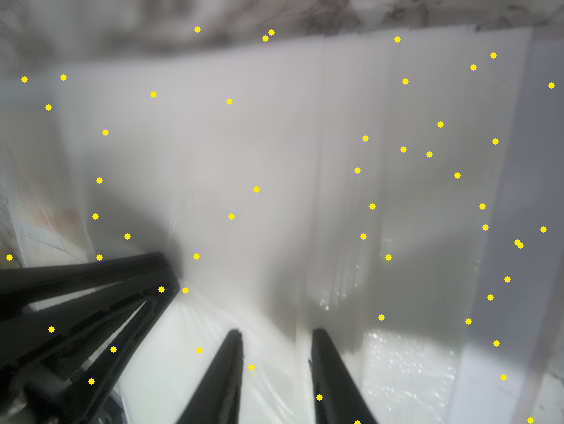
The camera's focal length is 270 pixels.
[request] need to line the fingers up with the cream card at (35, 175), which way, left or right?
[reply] left
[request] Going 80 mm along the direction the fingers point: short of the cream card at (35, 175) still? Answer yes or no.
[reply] yes
